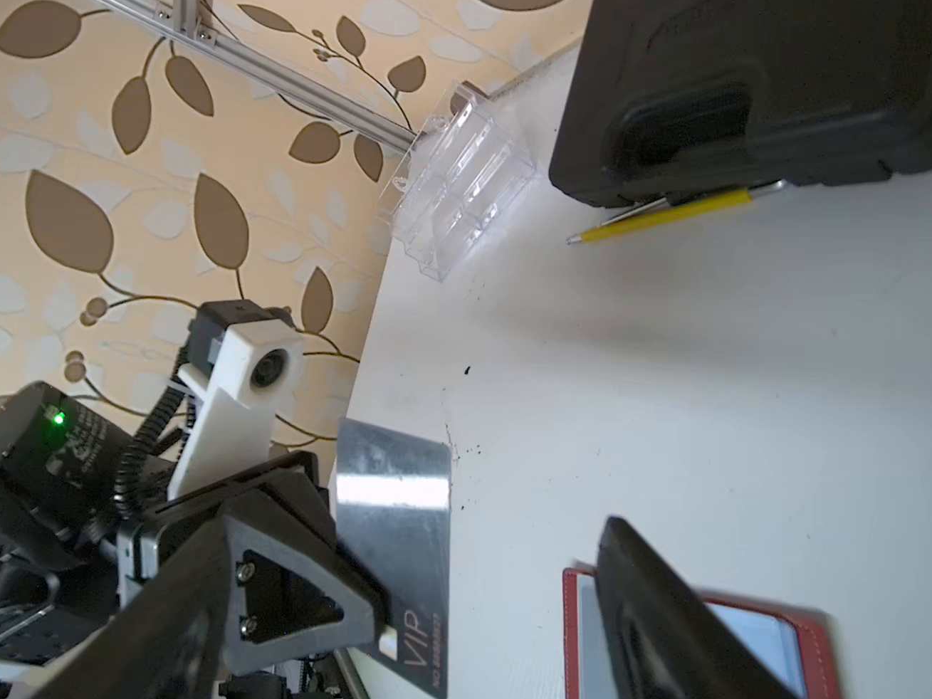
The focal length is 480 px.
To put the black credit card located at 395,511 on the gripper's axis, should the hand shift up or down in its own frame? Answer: down
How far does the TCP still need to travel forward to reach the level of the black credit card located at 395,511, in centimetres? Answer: roughly 6.9 cm
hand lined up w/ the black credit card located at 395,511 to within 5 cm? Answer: no
